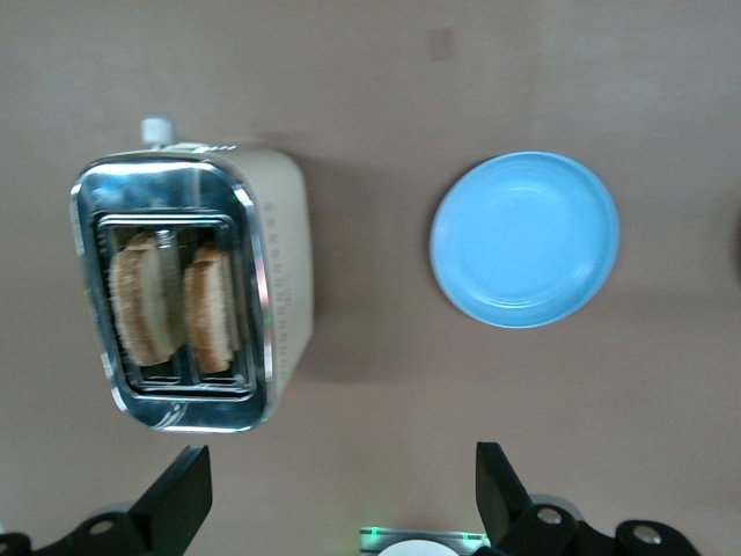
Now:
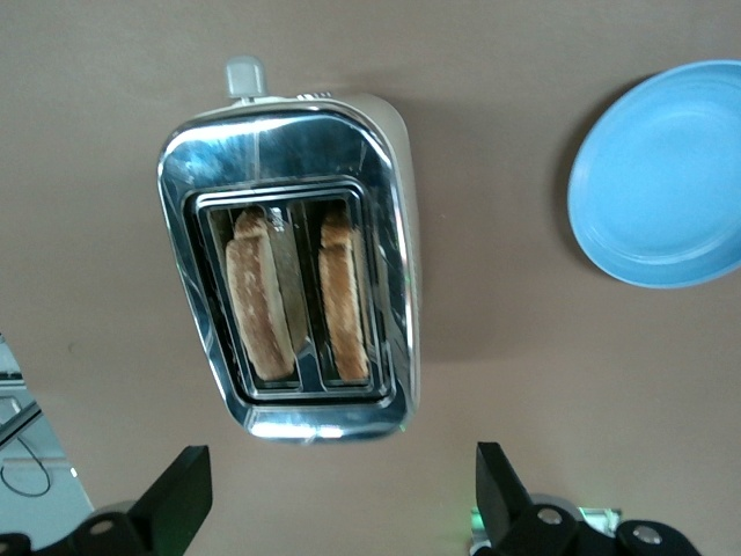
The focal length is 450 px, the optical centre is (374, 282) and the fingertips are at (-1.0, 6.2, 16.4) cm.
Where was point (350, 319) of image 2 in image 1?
[204, 319]
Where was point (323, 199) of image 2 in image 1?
[198, 226]
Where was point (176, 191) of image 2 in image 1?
[85, 210]
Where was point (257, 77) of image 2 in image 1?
[168, 130]
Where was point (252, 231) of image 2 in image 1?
[142, 245]
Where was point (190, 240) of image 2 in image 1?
[96, 250]
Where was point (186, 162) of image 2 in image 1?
[95, 189]
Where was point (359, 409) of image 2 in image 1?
[226, 402]
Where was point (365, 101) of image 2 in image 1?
[260, 155]
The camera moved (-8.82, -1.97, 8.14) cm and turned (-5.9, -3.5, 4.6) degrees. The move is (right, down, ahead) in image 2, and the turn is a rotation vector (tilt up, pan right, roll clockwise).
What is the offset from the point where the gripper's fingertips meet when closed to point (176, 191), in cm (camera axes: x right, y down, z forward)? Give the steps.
Same point in image 1: (85, 210)
Lens distortion: small
Corrected for the turn = (85, 210) rotated by (5.9, 3.5, -4.6) degrees = (111, 187)
Parallax in x = 111 − 176 = -65 px
Pixels from centre = 111 − 374 = -263 px
Depth = (focal length × move right − pixels from centre × move ahead) ÷ parallax = (450 × (-8.82) − (-263) × 8.14) ÷ (-65) = (-3969 − (-2140.82)) ÷ (-65) = -1828.18 ÷ (-65) = 28.1 cm
Right of the camera = (x − centre x) × depth ÷ focal length = (176 − 374) × 28.1 ÷ 450 = -12.4 cm
Down from the camera = (y − centre y) × depth ÷ focal length = (191 − 282) × 28.1 ÷ 450 = -5.7 cm
Offset = (right, down, depth) − fingertips = (-12.4, -5.7, 28.1) − (-1.0, 6.2, 16.4) = (-11.4, -11.9, 11.7) cm
Would closing now pinch that exact spot? no
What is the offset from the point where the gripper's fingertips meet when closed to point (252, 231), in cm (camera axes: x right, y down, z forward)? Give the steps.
Same point in image 1: (142, 245)
Lens distortion: small
Corrected for the turn = (142, 245) rotated by (5.9, 3.5, -4.6) degrees = (169, 217)
Parallax in x = 169 − 252 = -83 px
Pixels from centre = 169 − 374 = -205 px
Depth = (focal length × move right − pixels from centre × move ahead) ÷ parallax = (450 × (-8.82) − (-205) × 8.14) ÷ (-83) = (-3969 − (-1668.7)) ÷ (-83) = -2300.3 ÷ (-83) = 27.7 cm
Right of the camera = (x − centre x) × depth ÷ focal length = (252 − 374) × 27.7 ÷ 450 = -7.5 cm
Down from the camera = (y − centre y) × depth ÷ focal length = (231 − 282) × 27.7 ÷ 450 = -3.1 cm
Offset = (right, down, depth) − fingertips = (-7.5, -3.1, 27.7) − (-1.0, 6.2, 16.4) = (-6.5, -9.3, 11.3) cm
Would closing now pinch that exact spot? no
